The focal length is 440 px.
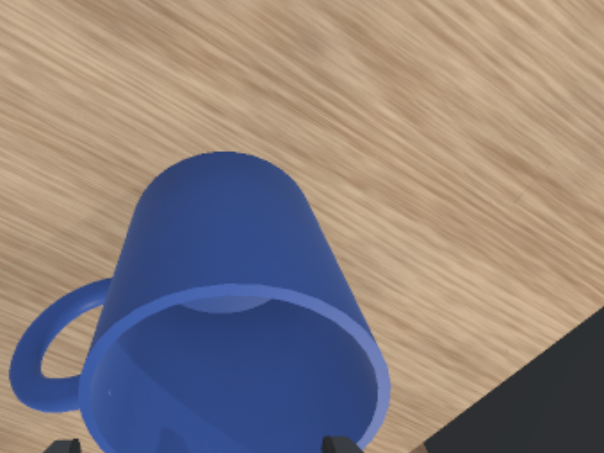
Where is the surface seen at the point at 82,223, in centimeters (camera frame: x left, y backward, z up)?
(9.1, -16.8, 0.2)

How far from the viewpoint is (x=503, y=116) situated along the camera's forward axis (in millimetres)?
185

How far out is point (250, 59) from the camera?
155 mm

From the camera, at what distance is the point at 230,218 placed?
117mm

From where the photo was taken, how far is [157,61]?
14.8cm

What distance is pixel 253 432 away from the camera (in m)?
0.142

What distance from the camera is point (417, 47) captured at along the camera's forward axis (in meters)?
0.166

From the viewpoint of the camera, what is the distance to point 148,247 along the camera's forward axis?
0.112 m

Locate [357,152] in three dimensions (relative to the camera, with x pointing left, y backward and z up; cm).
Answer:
(-1.8, -17.9, 2.8)

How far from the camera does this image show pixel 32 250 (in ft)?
0.553
